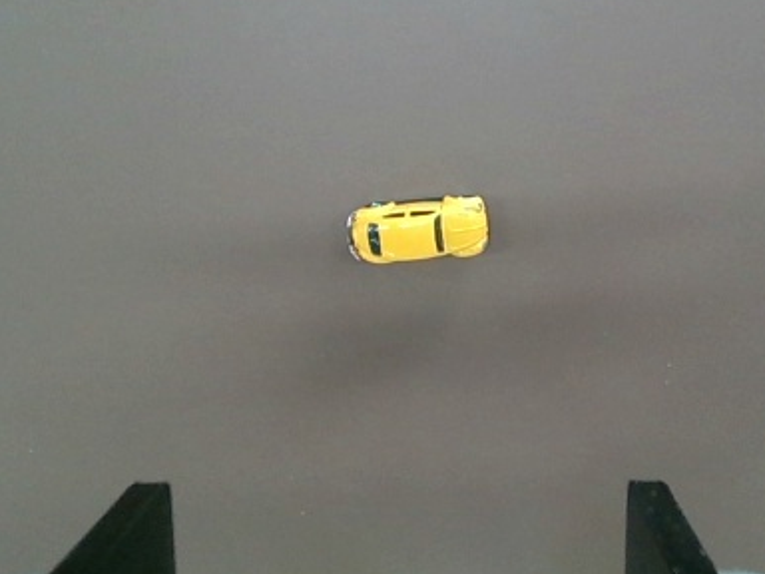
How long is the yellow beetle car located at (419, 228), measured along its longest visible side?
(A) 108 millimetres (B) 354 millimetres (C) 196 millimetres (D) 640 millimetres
A
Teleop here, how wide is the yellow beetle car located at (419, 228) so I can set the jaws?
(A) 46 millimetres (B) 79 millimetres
A
